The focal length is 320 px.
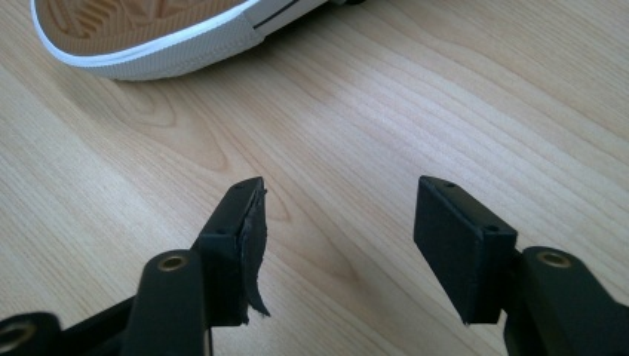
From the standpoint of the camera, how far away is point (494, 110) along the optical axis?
158 mm

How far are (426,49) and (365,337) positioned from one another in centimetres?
14.2

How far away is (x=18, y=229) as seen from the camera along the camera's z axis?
0.500ft

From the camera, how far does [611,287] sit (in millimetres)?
136

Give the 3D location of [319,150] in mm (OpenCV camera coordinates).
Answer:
(3, -13, 156)

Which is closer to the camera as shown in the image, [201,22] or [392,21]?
[201,22]

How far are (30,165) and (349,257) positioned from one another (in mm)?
164

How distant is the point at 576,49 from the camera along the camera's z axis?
164mm

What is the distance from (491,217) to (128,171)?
15.6 cm

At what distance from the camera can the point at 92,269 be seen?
146 mm

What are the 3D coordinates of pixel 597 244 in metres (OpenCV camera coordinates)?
(0.125, 0.029, 0.141)

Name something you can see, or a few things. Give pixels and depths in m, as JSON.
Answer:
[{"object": "table", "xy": [445, 95], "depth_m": 0.161}]

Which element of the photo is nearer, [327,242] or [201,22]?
[201,22]

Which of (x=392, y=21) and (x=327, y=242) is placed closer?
(x=327, y=242)

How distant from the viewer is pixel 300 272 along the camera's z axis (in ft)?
0.47

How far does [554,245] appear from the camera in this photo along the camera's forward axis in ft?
0.46

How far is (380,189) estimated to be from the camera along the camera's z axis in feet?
0.49

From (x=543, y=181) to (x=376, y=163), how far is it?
0.255ft
